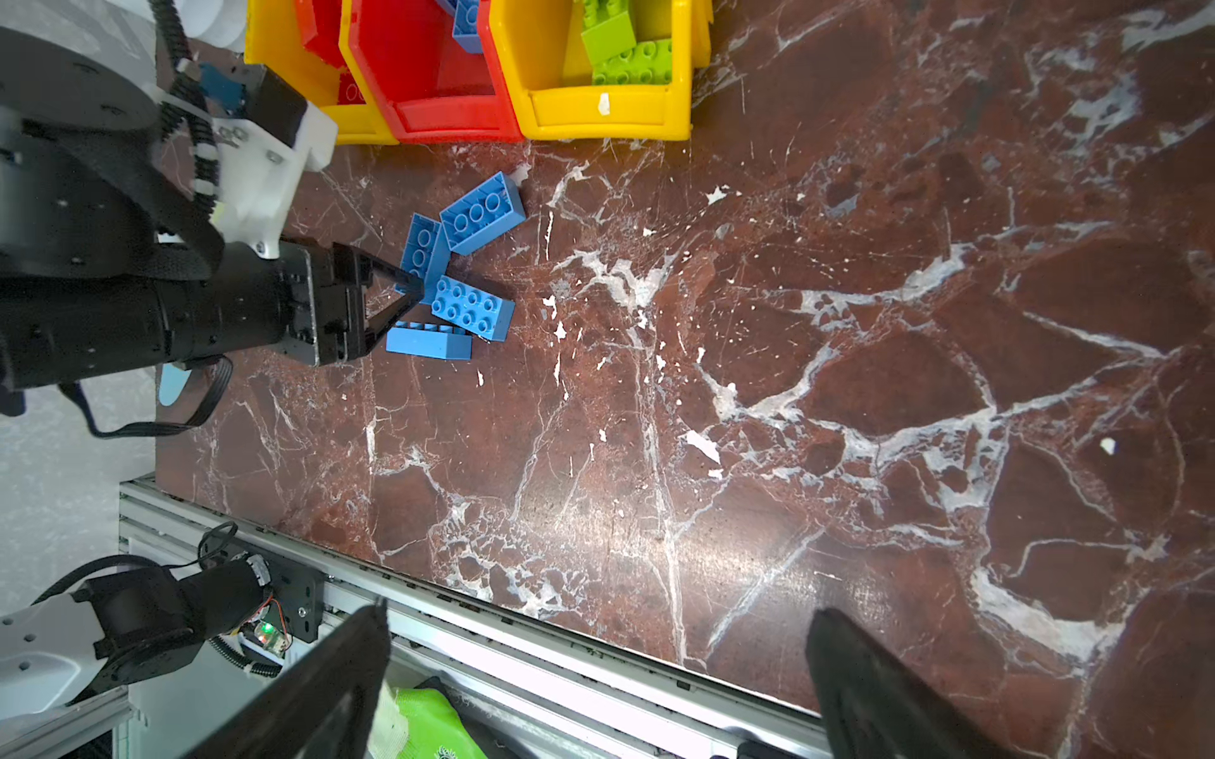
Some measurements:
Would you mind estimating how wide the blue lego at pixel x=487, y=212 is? 42mm
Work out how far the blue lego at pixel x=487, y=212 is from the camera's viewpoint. 336mm
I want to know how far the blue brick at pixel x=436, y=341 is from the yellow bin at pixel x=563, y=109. 183mm
